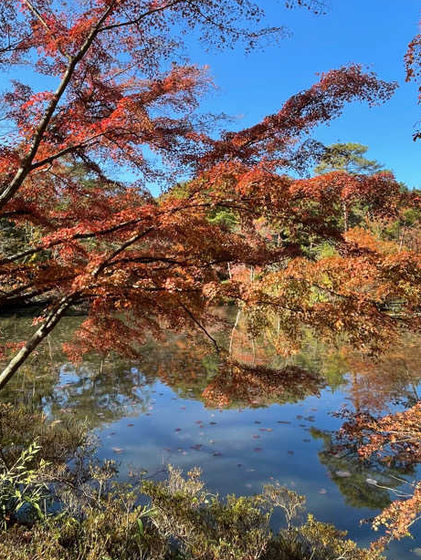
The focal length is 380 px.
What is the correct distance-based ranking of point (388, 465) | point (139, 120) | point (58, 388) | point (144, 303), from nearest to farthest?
point (139, 120) → point (144, 303) → point (388, 465) → point (58, 388)

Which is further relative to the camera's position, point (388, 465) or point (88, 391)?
point (88, 391)

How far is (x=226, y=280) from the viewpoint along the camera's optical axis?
455 centimetres

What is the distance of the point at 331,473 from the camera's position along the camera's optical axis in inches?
285

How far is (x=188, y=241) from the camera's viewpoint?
451 centimetres

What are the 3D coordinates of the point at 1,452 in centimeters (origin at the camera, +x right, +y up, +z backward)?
(-328, -262, -623)

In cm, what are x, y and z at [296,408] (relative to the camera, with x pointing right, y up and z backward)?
(216, -313, -1039)

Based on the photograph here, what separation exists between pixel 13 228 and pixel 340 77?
44.0ft

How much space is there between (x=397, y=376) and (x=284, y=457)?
694cm

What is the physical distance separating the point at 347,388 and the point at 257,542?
328 inches

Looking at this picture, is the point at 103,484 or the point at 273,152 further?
the point at 103,484

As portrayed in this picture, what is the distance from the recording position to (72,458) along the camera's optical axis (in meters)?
6.87

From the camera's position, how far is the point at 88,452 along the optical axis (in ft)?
22.9

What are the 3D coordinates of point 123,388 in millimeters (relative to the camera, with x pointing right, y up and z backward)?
(-2523, -2989, -11332)

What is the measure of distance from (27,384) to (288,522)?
8068 mm

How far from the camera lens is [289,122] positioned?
183 inches

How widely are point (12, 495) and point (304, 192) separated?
4527 mm

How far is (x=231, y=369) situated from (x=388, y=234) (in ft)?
82.0

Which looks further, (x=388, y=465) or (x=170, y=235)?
(x=388, y=465)

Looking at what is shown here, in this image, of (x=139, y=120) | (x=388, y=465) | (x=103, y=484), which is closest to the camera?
(x=139, y=120)

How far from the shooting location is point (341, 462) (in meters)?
7.59

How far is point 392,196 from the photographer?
15.7ft

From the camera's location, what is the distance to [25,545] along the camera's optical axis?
3.12m
